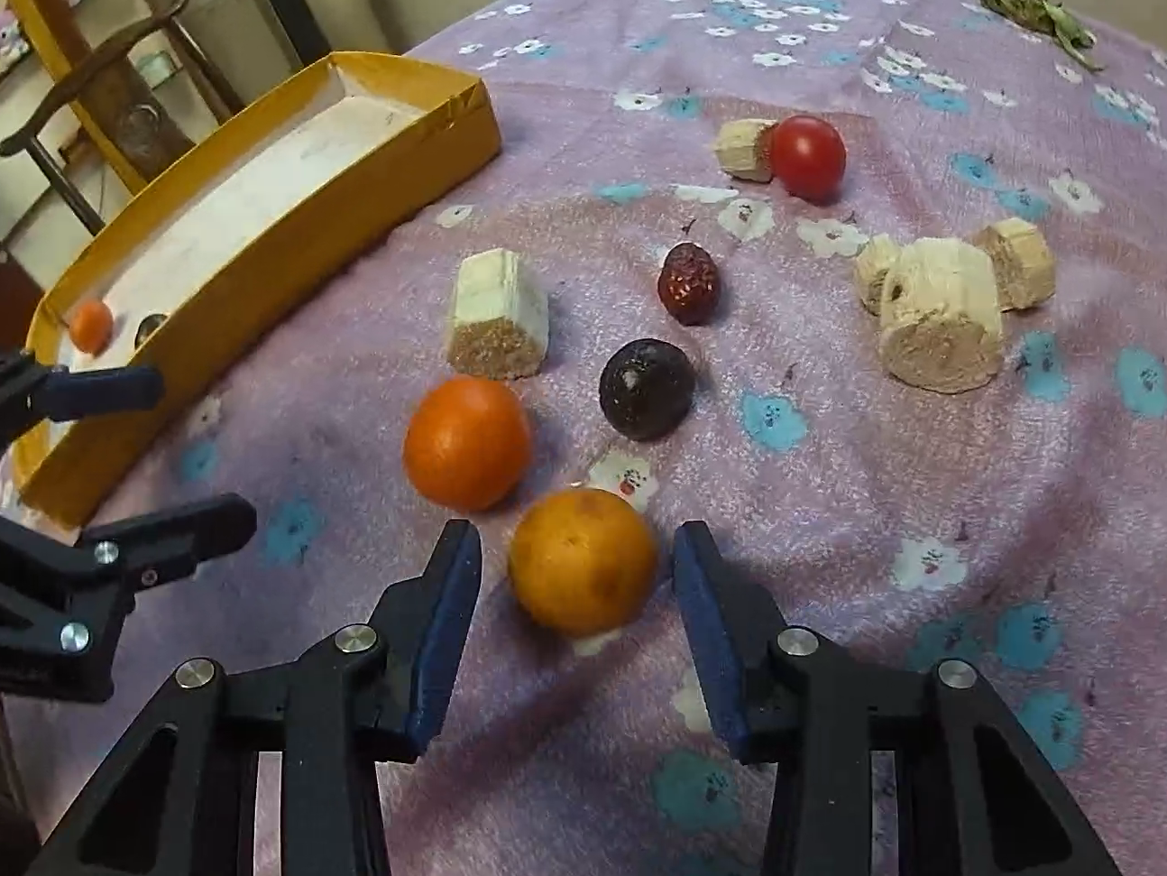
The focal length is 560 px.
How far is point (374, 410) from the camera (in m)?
0.18
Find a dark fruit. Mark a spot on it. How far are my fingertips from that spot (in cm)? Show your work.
Where the fingertips would meet: pixel (574, 543), depth ≈ 12.9 cm
Dark fruit: pixel (647, 381), depth ≈ 13.4 cm
Forward = object depth − fingertip depth = 13.4 − 12.9 = 0.5 cm
Right of the fingertips ≈ 1.8 cm
Down from the fingertips ≈ -3.9 cm
Distance = √(forward² + right² + down²) = √(0.5² + 1.8² + (-3.9)²) = 4.3 cm
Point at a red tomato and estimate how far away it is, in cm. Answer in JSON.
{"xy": [807, 149], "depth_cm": 16.5}
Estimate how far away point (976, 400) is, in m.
0.12
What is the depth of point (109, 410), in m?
0.16
